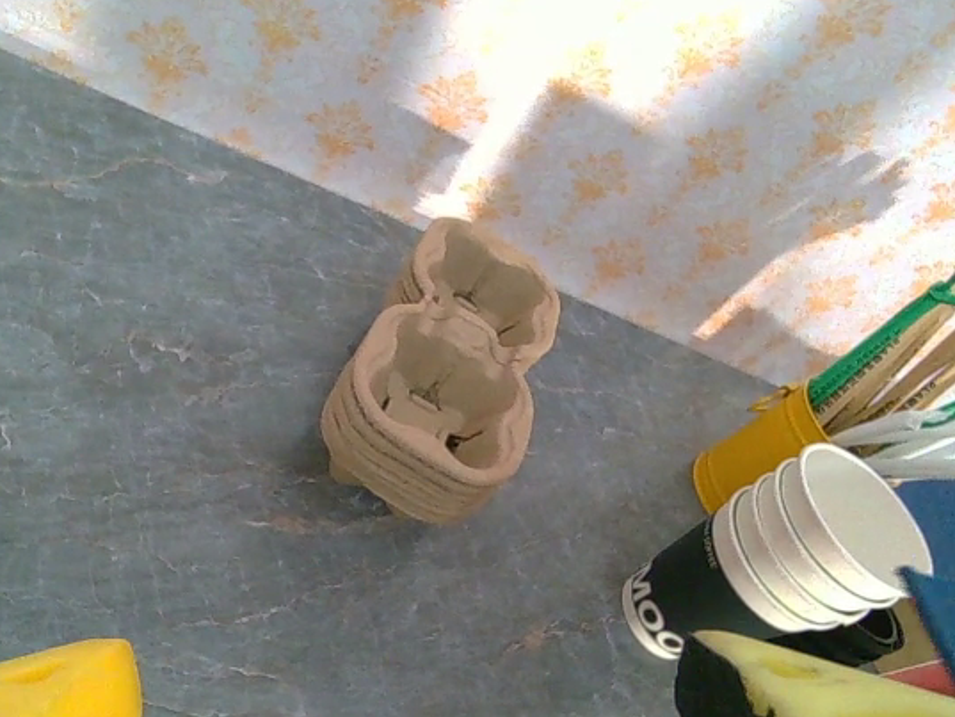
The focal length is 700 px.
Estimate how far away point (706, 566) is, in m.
0.407
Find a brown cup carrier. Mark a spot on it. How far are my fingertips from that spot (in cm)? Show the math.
Where the fingertips would meet: pixel (404, 671), depth ≈ 9.4 cm
Brown cup carrier: pixel (429, 410), depth ≈ 42.7 cm
Forward = object depth − fingertip depth = 42.7 − 9.4 = 33.3 cm
Right of the fingertips ≈ 2.0 cm
Down from the fingertips ≈ -3.6 cm
Straight-line distance = √(forward² + right² + down²) = √(33.3² + 2.0² + (-3.6)²) = 33.6 cm
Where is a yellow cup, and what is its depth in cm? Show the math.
Pixel: (785, 427)
Opposite edges: (695, 483), (812, 408)
Size in the image = √((812 − 695)² + (483 − 408)²) = 139 px
True size ≈ 11.3 cm
Depth = focal length × true size / size in the image = 700 × 11.3 / 139 = 56.9 cm
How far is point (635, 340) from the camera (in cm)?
66.7
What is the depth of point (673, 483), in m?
0.573
